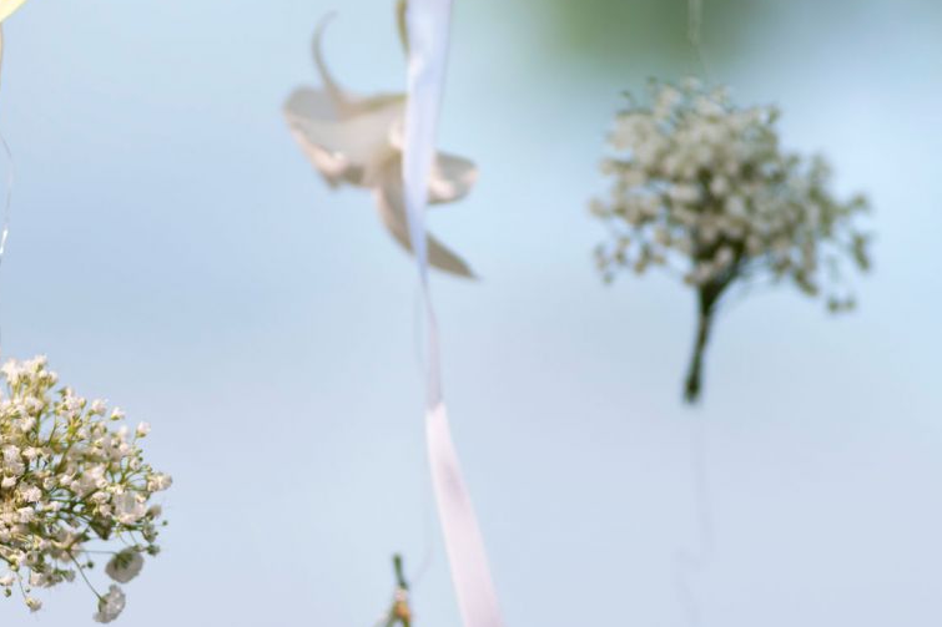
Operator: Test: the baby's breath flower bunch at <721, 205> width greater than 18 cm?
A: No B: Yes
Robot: A
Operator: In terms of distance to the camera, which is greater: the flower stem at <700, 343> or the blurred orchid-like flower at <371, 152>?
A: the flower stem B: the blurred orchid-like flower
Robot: A
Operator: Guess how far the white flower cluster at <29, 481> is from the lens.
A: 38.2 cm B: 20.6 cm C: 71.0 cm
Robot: A
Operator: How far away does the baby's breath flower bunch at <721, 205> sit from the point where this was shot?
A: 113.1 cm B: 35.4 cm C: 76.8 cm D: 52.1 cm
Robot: D
